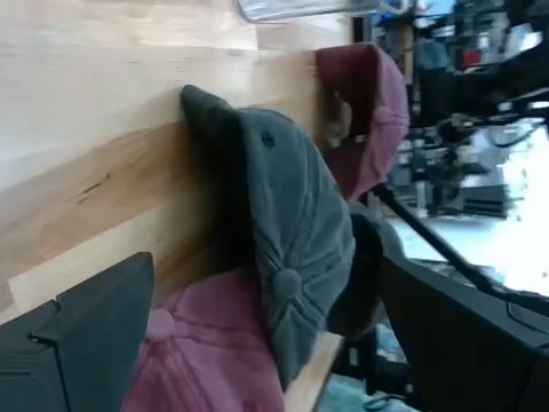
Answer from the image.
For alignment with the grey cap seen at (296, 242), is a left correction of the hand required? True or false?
False
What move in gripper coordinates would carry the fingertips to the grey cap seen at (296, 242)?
Right by 1.8 cm; down by 2.6 cm; forward by 7.8 cm
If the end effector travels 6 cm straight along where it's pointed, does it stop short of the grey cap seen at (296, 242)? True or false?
True
